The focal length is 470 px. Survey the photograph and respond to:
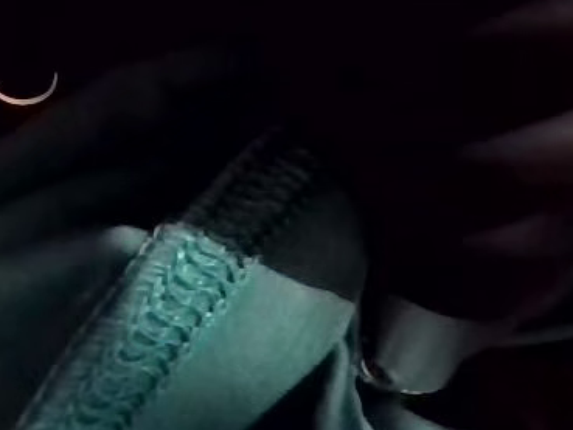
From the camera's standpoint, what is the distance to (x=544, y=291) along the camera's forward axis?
0.085 meters

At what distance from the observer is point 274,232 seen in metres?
0.066

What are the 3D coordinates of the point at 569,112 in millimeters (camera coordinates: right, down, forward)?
(43, -15, 81)

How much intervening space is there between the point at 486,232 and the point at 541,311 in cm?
2.7

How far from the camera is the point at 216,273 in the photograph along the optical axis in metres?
0.071

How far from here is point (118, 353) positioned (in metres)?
0.070

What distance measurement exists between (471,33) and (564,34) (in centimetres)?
1.1

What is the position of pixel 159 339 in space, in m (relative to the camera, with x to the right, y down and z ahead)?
(-0.020, 0.020, 0.071)

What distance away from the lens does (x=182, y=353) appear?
73 mm

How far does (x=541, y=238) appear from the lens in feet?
0.251

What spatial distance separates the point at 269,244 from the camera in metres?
0.067

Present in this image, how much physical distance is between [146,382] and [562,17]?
0.249 ft

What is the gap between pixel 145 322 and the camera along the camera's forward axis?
70 millimetres

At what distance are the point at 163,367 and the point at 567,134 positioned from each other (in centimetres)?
7.4

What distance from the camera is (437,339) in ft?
0.275

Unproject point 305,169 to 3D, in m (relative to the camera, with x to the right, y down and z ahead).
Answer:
(0.003, -0.007, 0.077)
